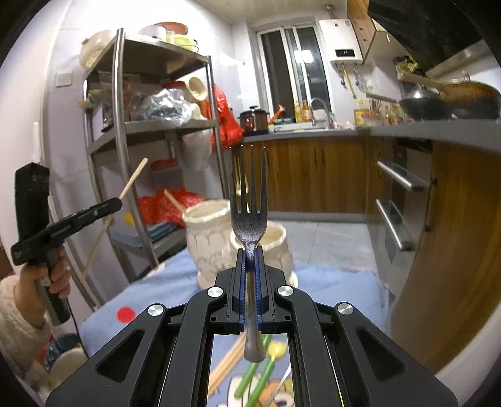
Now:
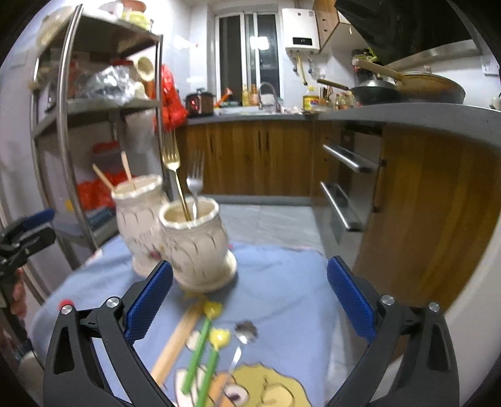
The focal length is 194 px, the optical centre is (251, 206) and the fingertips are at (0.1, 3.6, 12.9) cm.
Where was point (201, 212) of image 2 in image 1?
[270, 237]
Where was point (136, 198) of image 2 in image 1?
[208, 223]
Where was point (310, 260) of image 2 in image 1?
[365, 280]
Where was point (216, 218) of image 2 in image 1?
[284, 244]
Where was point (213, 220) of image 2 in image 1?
[282, 245]
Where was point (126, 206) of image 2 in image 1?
[197, 229]
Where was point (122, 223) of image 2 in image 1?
[193, 244]
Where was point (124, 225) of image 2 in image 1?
[195, 245]
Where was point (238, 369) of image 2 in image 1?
[290, 379]
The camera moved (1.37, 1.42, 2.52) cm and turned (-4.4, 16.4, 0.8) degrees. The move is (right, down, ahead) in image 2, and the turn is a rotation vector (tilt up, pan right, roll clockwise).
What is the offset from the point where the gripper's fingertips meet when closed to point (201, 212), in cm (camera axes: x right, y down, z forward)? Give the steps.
Same point in image 1: (270, 237)
Lens distortion: too large to triangulate
Estimated depth ≈ 26.3 cm
Right of the camera = (x - centre x) * depth / focal length = (201 - 251) * 26.3 / 194 = -6.8 cm
Down from the camera = (y - centre y) * depth / focal length = (212 - 206) * 26.3 / 194 = 0.8 cm
Offset = (right, down, depth) - fingertips = (-6.8, 0.8, 26.3) - (0.1, 3.6, 12.9) = (-6.9, -2.8, 13.4) cm
Between the fingers? no
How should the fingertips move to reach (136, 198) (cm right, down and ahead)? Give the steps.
Same point in image 1: (208, 223)
Lens distortion: too large to triangulate
Estimated depth ≈ 21.2 cm
Right of the camera ≈ -14.4 cm
Down from the camera ≈ -1.0 cm
Offset = (right, down, depth) - fingertips = (-14.4, -1.0, 21.2) - (0.1, 3.6, 12.9) = (-14.5, -4.6, 8.3) cm
Between the fingers? no
